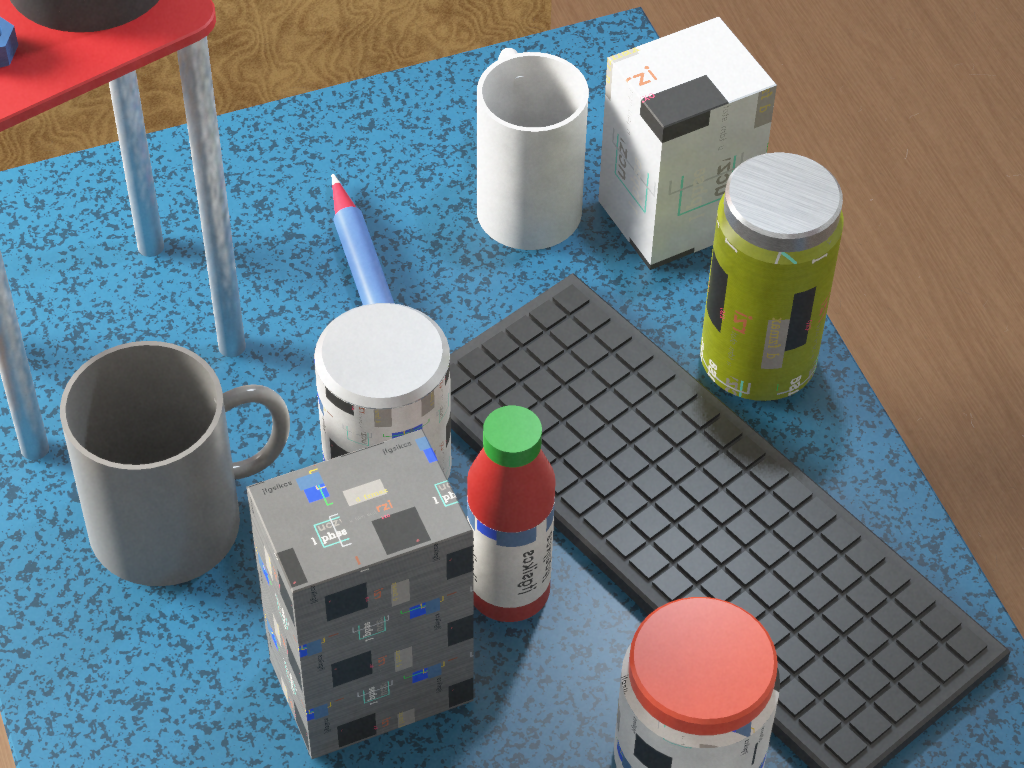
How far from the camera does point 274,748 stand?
3.989 feet

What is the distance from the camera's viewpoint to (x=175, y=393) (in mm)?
1272

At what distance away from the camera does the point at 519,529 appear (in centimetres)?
119.5

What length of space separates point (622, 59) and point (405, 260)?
0.622 ft

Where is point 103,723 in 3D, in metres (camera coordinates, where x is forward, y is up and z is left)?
(1.224, -0.182, 0.220)

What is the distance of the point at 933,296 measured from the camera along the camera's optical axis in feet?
8.236

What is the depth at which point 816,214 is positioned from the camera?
1.255 metres

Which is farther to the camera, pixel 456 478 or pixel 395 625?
pixel 456 478

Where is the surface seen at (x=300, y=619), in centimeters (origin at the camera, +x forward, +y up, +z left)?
(110.3, -11.4, 10.2)

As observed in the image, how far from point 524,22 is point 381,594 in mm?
803

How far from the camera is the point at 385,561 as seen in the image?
1.094 metres

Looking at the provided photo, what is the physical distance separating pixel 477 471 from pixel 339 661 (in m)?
0.123

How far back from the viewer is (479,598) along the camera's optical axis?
1.260 meters

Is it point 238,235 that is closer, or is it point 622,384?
point 622,384

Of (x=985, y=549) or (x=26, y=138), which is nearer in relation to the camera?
(x=26, y=138)

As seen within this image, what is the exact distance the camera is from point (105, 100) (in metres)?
1.711

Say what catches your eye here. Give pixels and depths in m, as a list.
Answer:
- jar (697, 689): 1.123 m
- mug (526, 160): 1.371 m

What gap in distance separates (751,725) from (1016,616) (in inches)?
46.84
